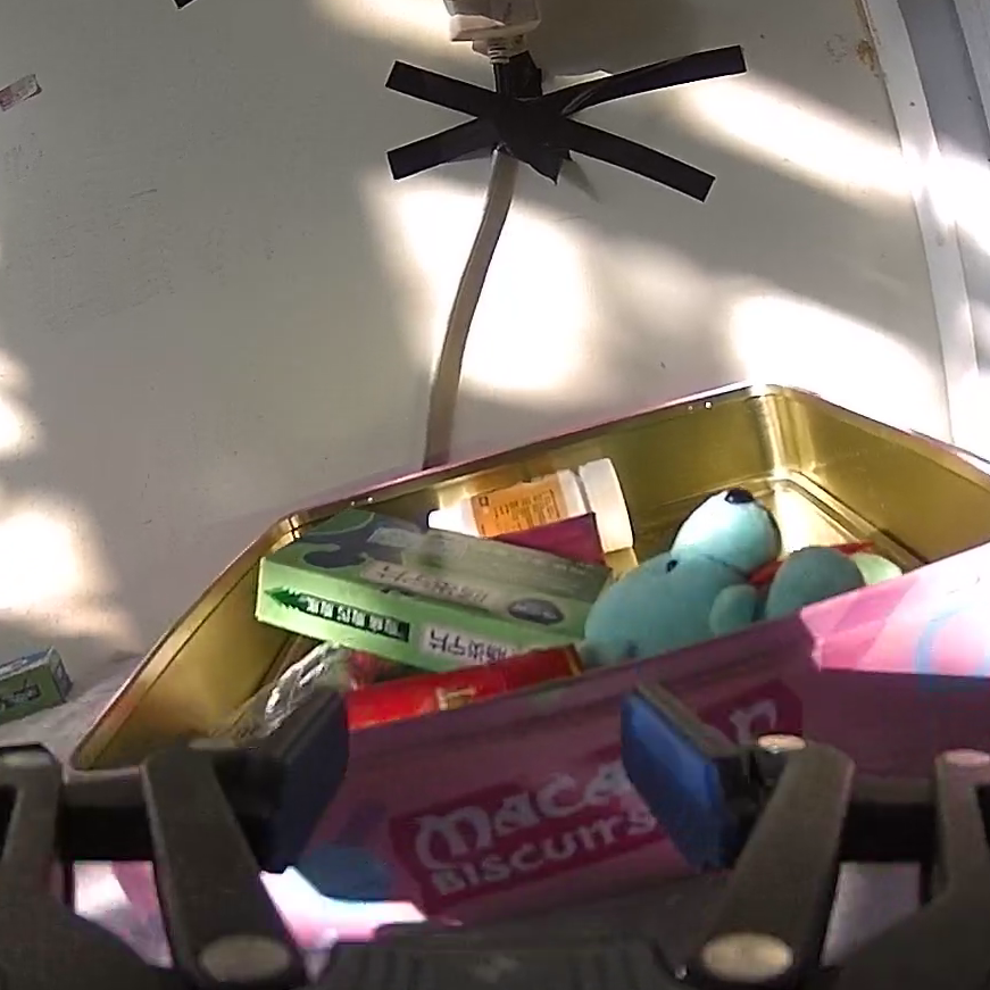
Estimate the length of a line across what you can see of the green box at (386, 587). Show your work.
Actual size ≈ 12.4 cm
Edges: (263, 559), (582, 633)
Apparent size = √((582 - 263)² + (633 - 559)²) = 327 px
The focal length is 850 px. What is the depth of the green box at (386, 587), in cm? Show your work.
Distance = focal length · actual size / apparent size = 850 · 12.4 / 327 = 32.2 cm
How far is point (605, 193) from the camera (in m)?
0.500
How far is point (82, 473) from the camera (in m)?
0.519
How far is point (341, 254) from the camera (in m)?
0.497
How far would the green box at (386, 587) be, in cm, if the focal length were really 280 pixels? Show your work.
Distance = focal length · actual size / apparent size = 280 · 12.4 / 327 = 10.6 cm
